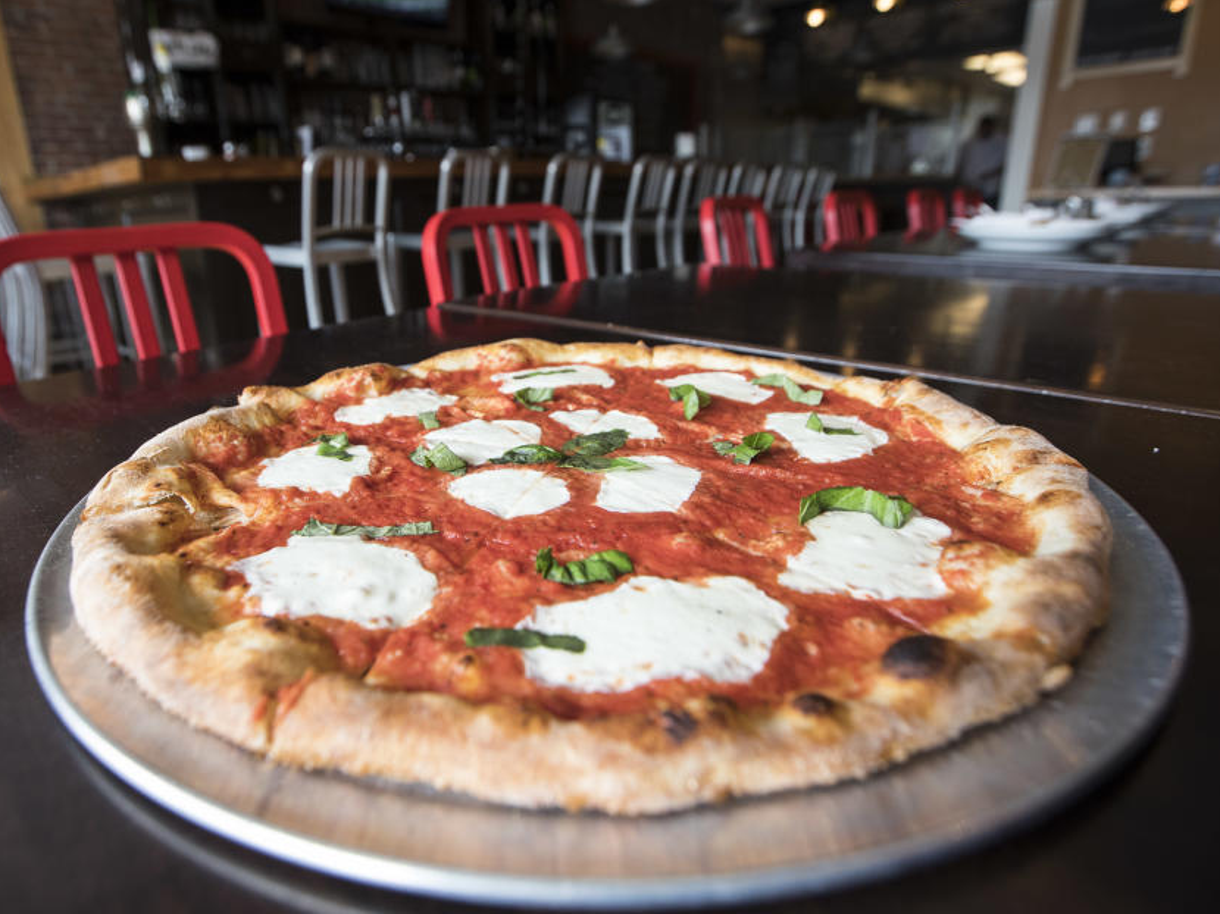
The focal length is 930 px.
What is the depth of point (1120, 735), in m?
0.28
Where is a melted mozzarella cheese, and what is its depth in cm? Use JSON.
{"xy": [657, 634], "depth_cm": 34.9}
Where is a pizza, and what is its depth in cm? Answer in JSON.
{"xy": [593, 575], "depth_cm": 39.1}
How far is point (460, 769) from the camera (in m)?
0.28
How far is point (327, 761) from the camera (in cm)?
28.7
